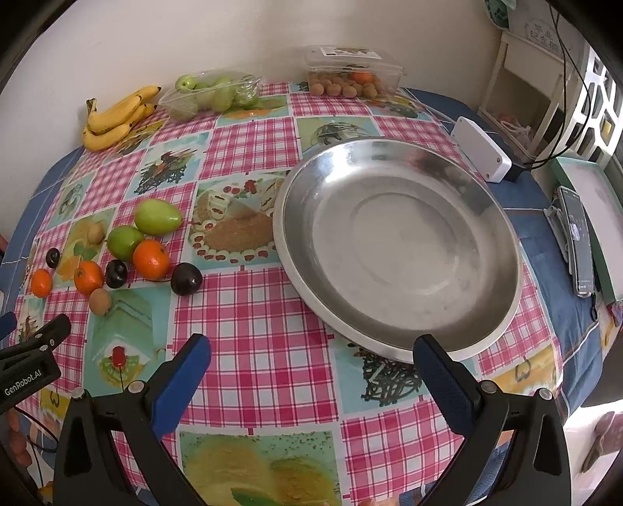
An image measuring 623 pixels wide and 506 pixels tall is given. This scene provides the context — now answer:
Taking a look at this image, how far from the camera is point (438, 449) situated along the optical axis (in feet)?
0.39

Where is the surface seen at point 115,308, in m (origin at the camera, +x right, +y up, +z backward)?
(-0.188, -0.040, -0.172)

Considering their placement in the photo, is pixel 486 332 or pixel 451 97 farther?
pixel 451 97

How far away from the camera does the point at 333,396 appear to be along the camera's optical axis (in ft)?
0.48

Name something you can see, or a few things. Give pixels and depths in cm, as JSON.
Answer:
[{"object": "empty steel dish", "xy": [397, 249], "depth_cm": 20.3}]

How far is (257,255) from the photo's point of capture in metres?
0.20

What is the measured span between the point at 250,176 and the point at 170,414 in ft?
0.79

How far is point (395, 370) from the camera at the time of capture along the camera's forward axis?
0.506 feet

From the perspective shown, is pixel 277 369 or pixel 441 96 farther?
pixel 441 96

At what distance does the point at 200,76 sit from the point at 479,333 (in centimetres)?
58.0

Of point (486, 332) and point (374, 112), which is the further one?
point (374, 112)

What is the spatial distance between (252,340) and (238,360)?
0.02 metres

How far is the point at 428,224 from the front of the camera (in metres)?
0.22

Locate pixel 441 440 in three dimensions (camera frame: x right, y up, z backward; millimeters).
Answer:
(97, -128, -121)

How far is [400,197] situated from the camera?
0.761 ft

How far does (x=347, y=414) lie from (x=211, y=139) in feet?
1.19

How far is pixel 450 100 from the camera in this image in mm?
408

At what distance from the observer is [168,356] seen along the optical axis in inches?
6.12
